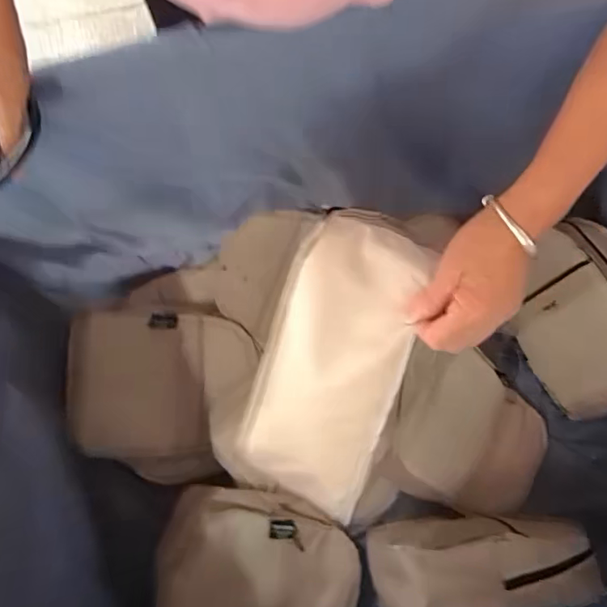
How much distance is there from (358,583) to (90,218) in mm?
825

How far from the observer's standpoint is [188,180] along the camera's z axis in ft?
2.420

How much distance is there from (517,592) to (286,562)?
402 mm

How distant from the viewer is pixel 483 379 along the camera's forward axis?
1.004 metres

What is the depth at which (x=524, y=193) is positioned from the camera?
37.8 centimetres

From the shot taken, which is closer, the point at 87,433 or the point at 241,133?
the point at 241,133

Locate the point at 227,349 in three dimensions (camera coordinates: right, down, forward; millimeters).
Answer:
(-151, 92, 1015)

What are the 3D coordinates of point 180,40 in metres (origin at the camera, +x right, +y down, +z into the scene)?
(-0.150, -0.318, 0.614)

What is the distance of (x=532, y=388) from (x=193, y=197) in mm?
807

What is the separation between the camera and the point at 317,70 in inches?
25.63

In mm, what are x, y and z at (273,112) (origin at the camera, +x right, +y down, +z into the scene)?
(-39, -252, 667)

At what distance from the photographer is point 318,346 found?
1.479ft

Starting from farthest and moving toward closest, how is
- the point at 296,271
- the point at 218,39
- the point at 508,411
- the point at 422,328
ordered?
the point at 508,411 > the point at 218,39 > the point at 296,271 > the point at 422,328

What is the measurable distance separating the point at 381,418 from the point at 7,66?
443 mm

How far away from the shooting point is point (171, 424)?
96.3cm

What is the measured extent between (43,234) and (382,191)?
0.585 meters

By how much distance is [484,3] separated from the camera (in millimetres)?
728

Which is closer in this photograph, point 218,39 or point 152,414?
point 218,39

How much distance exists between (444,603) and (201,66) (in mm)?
869

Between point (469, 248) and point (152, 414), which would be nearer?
point (469, 248)

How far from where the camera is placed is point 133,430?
3.065 feet

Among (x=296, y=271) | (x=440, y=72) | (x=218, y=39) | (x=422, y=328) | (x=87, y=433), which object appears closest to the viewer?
(x=422, y=328)

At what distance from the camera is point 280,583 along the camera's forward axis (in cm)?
94.9
